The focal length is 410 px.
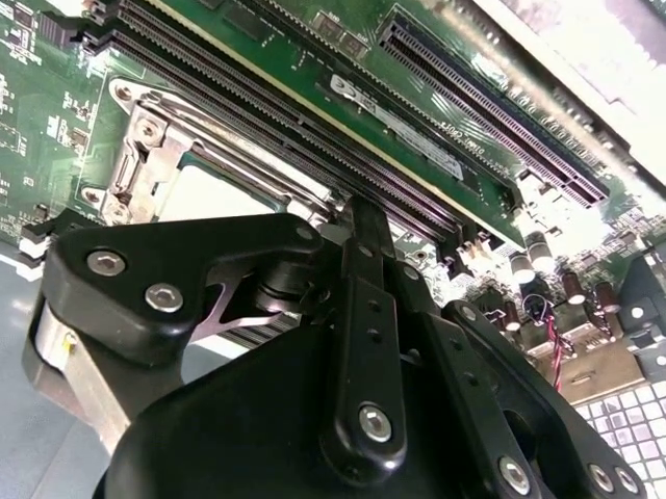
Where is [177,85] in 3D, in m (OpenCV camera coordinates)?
(-0.048, -0.051, 0.129)

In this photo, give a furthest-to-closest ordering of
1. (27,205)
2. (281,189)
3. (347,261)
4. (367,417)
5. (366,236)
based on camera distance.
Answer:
(27,205) → (281,189) → (366,236) → (347,261) → (367,417)

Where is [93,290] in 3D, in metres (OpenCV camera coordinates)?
(-0.039, 0.007, 0.067)

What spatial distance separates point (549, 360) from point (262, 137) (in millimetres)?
159

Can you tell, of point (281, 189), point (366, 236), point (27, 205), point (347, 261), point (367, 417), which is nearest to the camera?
point (367, 417)

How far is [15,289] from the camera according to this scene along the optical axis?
0.195 m

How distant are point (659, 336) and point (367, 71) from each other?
0.142 meters

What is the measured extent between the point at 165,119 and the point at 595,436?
14.8cm

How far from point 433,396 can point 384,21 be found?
0.096 metres

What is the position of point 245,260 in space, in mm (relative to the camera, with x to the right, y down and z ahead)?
(-20, 3, 94)

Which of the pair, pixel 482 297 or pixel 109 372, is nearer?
pixel 109 372

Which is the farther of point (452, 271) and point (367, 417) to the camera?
point (452, 271)

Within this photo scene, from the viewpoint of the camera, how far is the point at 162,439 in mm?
53

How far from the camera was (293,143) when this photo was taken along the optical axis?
0.139 meters

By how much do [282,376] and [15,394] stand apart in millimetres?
167

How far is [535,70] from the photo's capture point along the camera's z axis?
5.3 cm

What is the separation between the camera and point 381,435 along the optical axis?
0.200 feet

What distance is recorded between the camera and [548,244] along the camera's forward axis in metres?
0.161

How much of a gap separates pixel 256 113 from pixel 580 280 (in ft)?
0.479

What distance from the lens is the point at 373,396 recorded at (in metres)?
0.067

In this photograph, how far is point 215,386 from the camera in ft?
0.210

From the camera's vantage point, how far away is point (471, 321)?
113 mm
